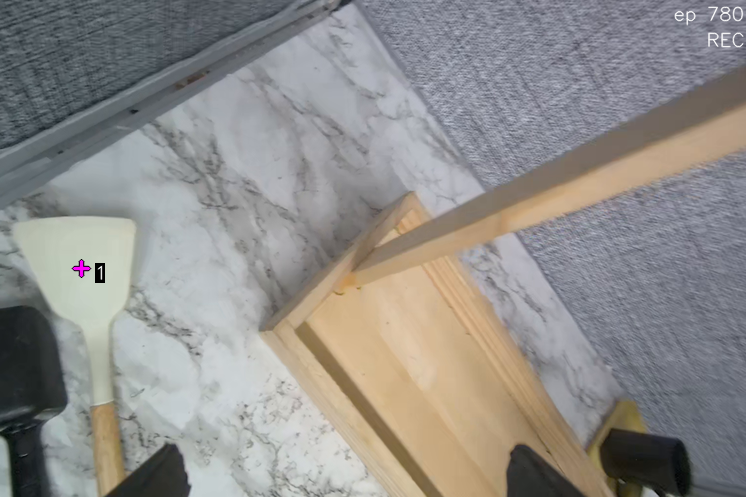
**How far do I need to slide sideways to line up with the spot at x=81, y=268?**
19.5 centimeters left

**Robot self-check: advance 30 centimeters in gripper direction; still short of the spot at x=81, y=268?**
no

